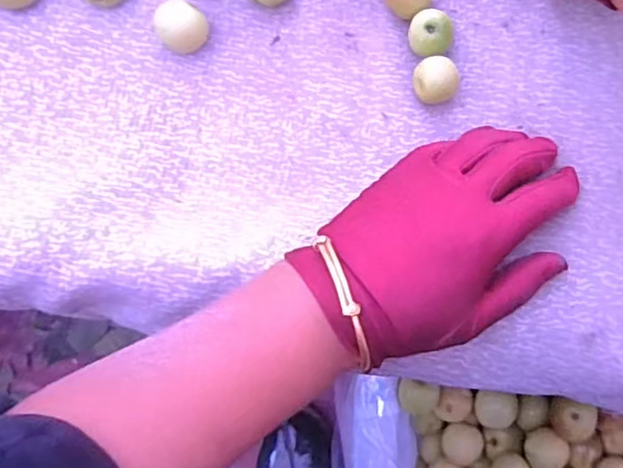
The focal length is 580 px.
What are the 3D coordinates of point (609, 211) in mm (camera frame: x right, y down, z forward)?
(171, -12, 304)

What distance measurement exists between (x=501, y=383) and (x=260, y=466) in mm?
393

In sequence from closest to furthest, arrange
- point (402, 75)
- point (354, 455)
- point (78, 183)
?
point (402, 75) < point (78, 183) < point (354, 455)

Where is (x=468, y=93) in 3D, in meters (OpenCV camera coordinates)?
(0.098, -0.087, 0.338)

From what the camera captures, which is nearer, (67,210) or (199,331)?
(199,331)

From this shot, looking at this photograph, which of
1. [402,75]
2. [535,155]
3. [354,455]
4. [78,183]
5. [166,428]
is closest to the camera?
[166,428]

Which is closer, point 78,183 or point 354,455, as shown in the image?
point 78,183

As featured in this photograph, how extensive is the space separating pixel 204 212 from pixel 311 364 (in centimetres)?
13.1

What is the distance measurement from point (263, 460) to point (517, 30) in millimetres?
505

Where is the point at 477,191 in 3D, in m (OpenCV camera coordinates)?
(0.083, -0.021, 0.276)

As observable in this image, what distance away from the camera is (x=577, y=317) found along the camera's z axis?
29.2cm

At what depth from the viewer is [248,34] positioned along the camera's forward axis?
38.2 cm

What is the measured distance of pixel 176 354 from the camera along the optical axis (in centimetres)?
25.9

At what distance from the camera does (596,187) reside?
30.5 cm

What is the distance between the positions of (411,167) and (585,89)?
0.420 feet

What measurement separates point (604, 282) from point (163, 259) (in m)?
0.24

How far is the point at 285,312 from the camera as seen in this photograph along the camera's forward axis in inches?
10.68

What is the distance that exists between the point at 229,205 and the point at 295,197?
0.04 m

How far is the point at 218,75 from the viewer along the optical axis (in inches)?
15.09

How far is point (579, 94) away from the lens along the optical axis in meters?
0.32

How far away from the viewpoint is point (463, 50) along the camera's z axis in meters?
0.34

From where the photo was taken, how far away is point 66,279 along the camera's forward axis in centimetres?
35.5

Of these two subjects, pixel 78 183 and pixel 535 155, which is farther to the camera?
pixel 78 183
